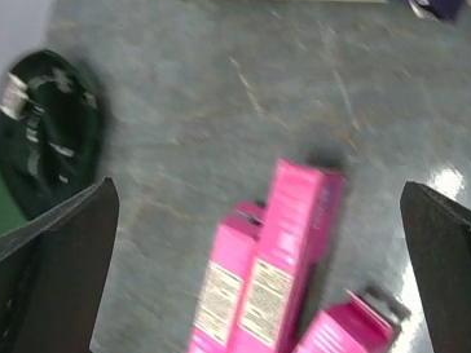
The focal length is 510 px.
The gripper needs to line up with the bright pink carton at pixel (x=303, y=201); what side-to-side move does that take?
Right 2.9 cm.

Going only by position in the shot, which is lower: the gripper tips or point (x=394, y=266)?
Point (x=394, y=266).

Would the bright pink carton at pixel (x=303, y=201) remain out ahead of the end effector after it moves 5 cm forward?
Yep.

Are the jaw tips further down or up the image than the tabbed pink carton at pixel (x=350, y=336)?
Up.

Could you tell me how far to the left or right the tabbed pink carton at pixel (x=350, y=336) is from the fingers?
Right 5.6 cm.

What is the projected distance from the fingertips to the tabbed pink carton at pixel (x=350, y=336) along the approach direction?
2.4 cm.

